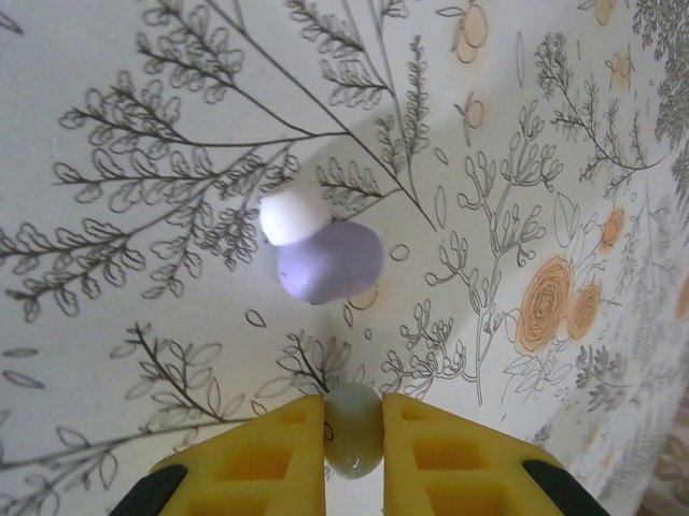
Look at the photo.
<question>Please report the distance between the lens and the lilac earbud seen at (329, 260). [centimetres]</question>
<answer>Maybe 7.6 cm.</answer>
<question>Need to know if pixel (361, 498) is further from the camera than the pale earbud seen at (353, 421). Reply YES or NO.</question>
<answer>YES</answer>
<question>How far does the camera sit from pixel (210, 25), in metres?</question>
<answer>Estimated at 0.065 m.</answer>
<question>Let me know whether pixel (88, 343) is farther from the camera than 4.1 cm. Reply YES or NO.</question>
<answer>YES</answer>
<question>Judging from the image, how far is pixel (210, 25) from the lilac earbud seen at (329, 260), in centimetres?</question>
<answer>About 4.3 cm.</answer>
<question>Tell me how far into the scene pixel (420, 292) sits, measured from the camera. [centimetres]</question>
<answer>I'd estimate 11.4 cm.</answer>
